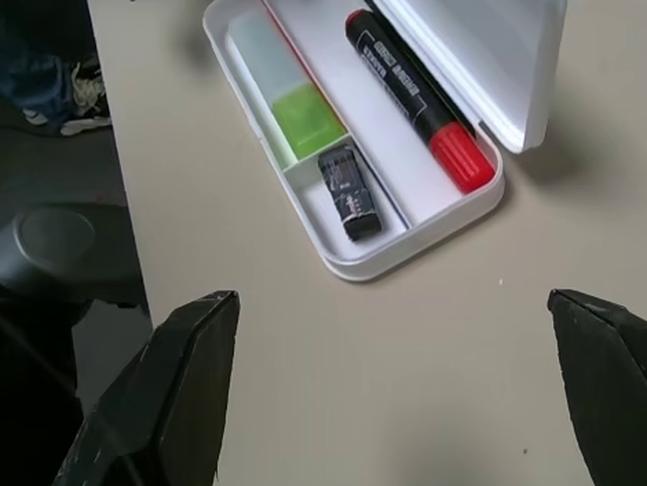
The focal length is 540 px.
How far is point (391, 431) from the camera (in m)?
0.201
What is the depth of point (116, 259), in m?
0.463
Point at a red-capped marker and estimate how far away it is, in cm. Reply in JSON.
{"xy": [453, 148], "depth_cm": 22.7}
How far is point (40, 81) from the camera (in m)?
1.330
